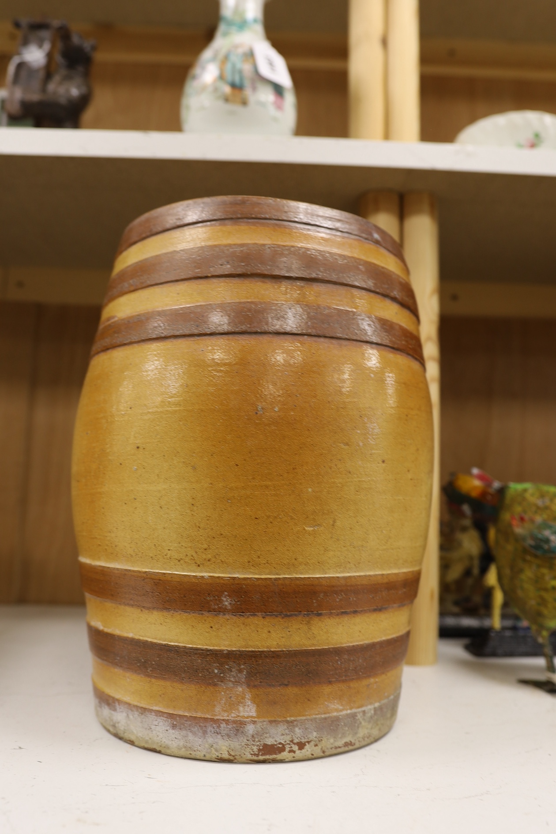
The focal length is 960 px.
What's the straight distance from the dark bronze figurine @ x=48, y=79 over to the stoneware barrel @ x=252, y=480?
Answer: ~55.1 cm
Where along the depth axis is the stoneware barrel @ x=252, y=480, counting from the camera?
Answer: I'd say 58.3 cm.
depth of the dark bronze figurine @ x=48, y=79
Answer: The camera is 93.8 cm from the dark bronze figurine @ x=48, y=79.
How much more distant than the spot at x=229, y=698 is the spot at x=349, y=164?
Answer: 22.8 cm farther.
What's the depth of the spot at x=494, y=343 in this frame?
Answer: Looks like 113.1 cm.
i need the depth for the spot at x=553, y=454
Answer: Roughly 111.8 cm from the viewpoint.
